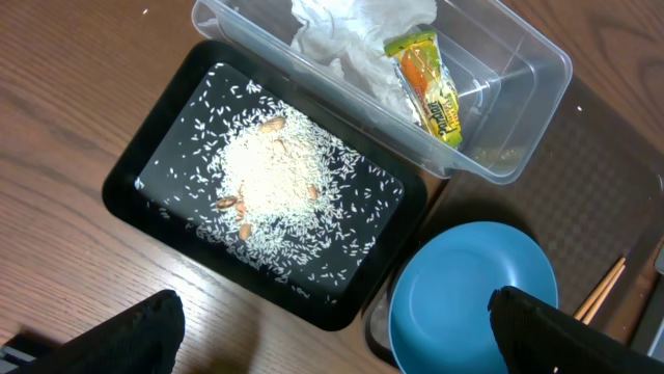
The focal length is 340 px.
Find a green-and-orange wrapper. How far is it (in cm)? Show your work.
Location: (422, 73)
Edge pixels: (411, 98), (453, 83)
Size in pixels = sqrt((453 - 411)^2 + (98 - 83)^2) = 45 px
Physical size: about 4.7 cm
Distance from the camera = focal length * physical size / size in pixels = 340 * 4.7 / 45 = 35.5 cm
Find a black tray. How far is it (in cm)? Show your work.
Location: (128, 203)
Edge pixels: (149, 114), (394, 260)
Size in pixels = sqrt((394 - 149)^2 + (260 - 114)^2) = 285 px
Physical size: about 29.8 cm
Distance from the camera = focal length * physical size / size in pixels = 340 * 29.8 / 285 = 35.6 cm
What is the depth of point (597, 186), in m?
0.435
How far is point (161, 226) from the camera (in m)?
0.341
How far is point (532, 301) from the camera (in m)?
0.081
